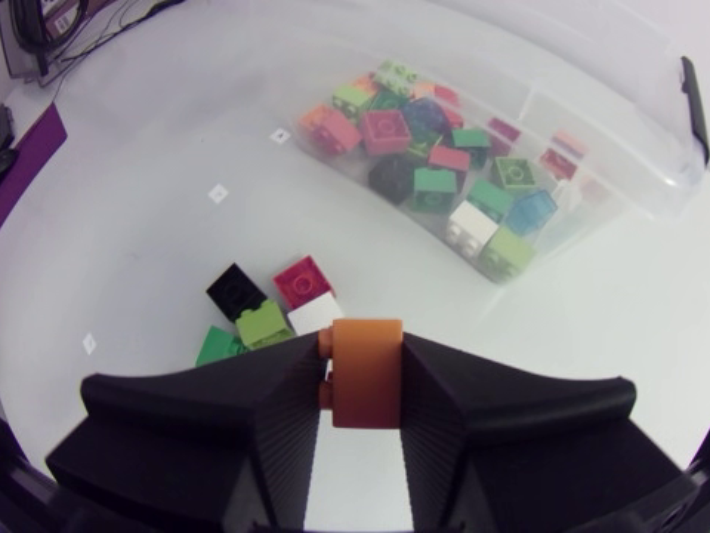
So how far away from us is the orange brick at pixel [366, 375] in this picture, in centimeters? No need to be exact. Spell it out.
Nine centimetres
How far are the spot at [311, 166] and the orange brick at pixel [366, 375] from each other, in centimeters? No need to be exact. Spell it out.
Twenty-four centimetres
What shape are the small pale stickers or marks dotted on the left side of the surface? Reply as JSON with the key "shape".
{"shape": "diamond"}
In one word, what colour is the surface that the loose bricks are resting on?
White
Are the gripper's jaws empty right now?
No, they are holding an orange brick.
